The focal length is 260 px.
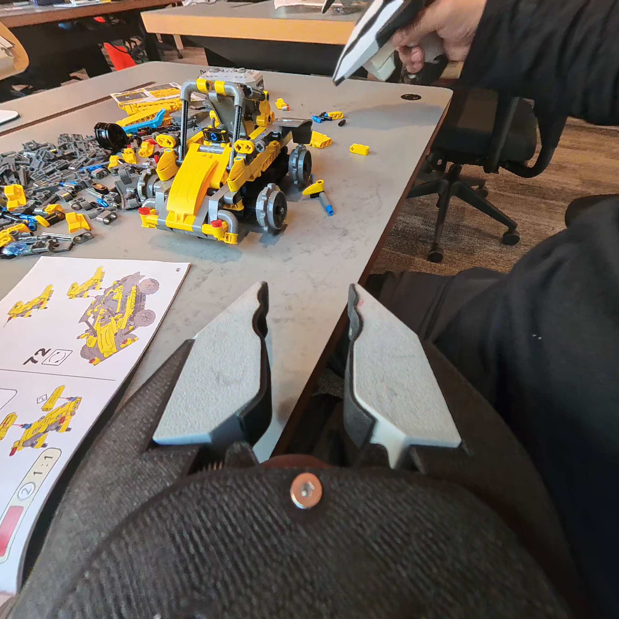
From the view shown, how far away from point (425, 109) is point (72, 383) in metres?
0.552

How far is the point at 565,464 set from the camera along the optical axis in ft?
0.406

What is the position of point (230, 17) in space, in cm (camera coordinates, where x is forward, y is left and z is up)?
(55.0, 16.8, 61.9)

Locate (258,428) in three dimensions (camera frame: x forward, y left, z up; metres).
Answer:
(0.074, 0.015, -0.034)

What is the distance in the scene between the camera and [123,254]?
221mm

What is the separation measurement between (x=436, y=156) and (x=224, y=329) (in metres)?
1.299

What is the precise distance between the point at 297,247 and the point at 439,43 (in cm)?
35.3

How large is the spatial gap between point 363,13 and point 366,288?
1.174 feet

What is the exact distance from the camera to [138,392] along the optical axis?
7.4 centimetres

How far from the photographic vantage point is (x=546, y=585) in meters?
0.041

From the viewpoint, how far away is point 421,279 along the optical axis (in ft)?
1.173

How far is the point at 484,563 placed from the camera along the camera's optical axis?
41mm

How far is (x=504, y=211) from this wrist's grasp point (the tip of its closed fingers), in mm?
1684

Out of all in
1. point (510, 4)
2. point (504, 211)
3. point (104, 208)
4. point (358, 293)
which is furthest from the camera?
point (504, 211)

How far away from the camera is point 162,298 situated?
189 mm

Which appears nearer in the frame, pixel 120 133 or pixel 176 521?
pixel 176 521

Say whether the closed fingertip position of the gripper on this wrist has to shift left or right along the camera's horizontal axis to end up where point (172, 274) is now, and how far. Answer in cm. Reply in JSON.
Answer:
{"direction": "left", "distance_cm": 10.6}

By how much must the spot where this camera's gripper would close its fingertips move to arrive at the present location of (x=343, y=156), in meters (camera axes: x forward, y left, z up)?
(0.171, -0.042, 0.175)

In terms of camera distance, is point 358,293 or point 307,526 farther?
point 358,293

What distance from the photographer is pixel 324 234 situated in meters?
0.232

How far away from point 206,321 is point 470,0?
0.448 metres

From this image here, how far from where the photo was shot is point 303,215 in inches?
9.84

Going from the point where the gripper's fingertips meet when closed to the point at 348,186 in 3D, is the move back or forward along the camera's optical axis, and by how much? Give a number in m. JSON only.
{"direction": "forward", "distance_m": 0.126}

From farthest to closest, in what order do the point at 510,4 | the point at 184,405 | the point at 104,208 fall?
the point at 510,4
the point at 104,208
the point at 184,405

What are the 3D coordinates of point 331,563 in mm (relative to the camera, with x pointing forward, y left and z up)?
(41, -4, -41)

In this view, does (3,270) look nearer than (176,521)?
No

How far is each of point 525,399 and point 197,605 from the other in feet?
0.563
